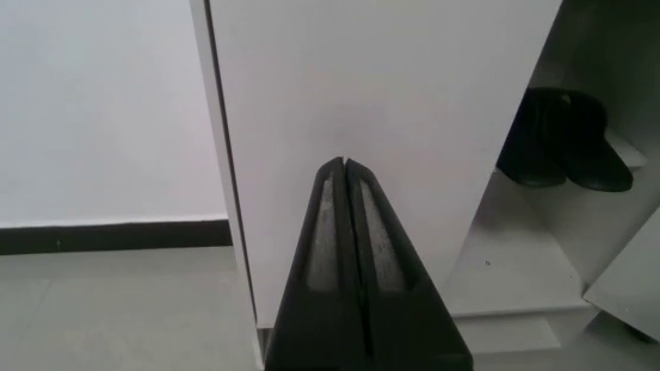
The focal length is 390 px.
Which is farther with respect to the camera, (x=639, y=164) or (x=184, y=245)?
(x=184, y=245)

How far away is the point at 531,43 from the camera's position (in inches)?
10.76

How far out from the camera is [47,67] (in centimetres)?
50.0

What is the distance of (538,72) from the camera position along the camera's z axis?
1.906 feet

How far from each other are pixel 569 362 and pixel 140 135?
761 mm

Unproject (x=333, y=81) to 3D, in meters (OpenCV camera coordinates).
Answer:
(0.002, -0.071, 0.268)

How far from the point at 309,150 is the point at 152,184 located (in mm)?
444

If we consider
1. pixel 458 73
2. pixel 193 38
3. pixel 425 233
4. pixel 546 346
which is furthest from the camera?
pixel 546 346

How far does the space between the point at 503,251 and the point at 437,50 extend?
0.43m

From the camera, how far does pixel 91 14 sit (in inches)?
18.24

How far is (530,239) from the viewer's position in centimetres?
62.4

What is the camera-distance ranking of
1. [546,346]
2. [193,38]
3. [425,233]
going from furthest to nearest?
1. [546,346]
2. [193,38]
3. [425,233]

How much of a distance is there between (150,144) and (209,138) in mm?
93

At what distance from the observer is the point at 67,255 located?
715mm

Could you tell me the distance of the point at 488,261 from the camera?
590 mm

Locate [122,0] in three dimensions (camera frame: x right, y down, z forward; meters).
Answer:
(-0.251, -0.224, 0.457)

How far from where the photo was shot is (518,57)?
279 mm

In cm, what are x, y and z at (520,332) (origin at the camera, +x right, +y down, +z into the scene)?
(30.8, 23.8, 63.8)

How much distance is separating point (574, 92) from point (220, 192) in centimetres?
53.9

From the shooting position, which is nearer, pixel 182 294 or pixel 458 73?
pixel 458 73

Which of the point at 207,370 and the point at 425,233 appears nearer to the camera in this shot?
the point at 425,233

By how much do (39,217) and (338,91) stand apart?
26.21 inches

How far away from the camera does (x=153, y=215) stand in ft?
2.26
